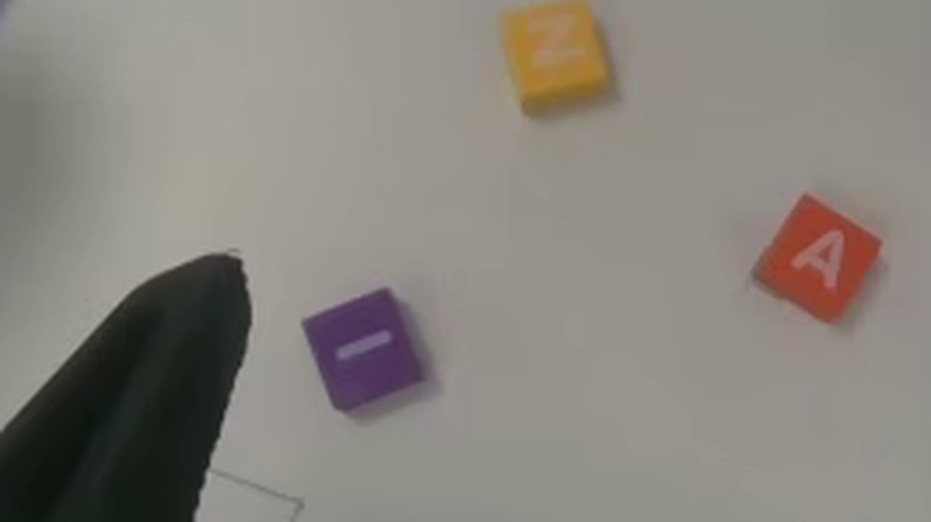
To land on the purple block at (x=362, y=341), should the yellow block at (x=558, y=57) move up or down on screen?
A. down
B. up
A
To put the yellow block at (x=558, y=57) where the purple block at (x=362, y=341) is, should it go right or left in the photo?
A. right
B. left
B
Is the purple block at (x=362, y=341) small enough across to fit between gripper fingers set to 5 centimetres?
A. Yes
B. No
A
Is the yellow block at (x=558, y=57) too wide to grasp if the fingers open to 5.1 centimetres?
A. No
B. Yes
A
